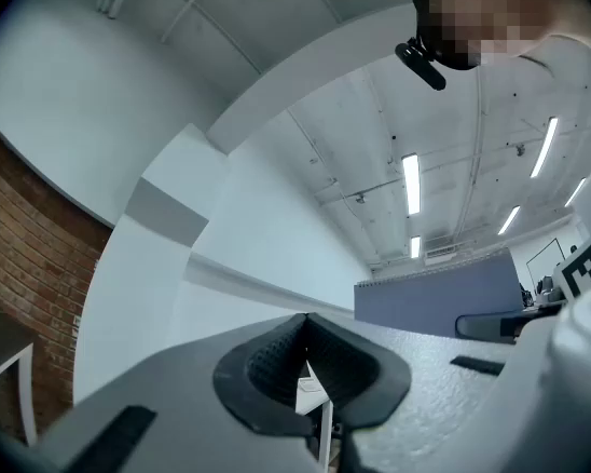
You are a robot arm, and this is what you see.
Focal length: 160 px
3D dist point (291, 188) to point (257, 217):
2.9 feet
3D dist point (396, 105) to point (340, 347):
8.6 feet
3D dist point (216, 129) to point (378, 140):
6.7 feet
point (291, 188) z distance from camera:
6.9 feet
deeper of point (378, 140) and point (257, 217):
point (378, 140)
